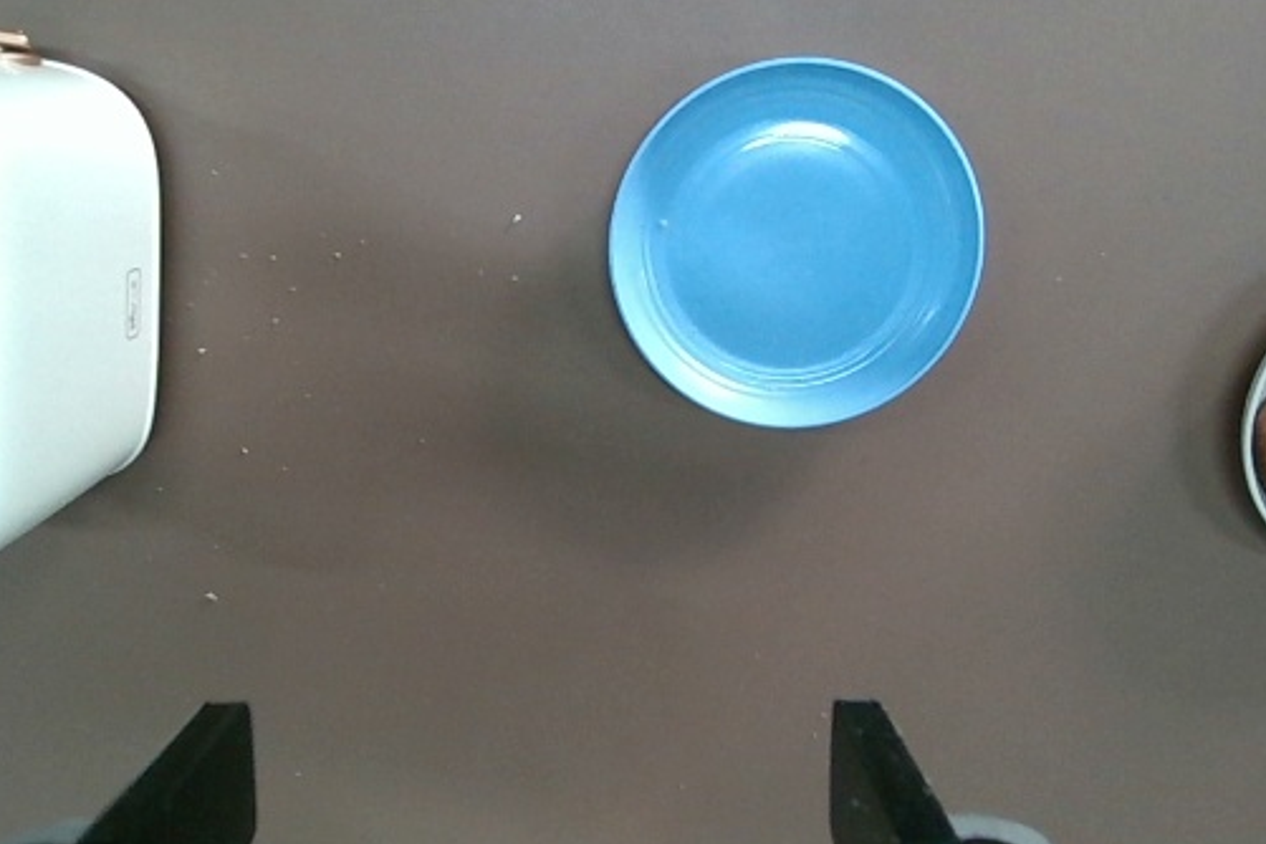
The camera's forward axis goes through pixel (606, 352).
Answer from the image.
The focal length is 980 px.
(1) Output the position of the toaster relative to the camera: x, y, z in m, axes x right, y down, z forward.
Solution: (-0.252, -0.016, 0.406)
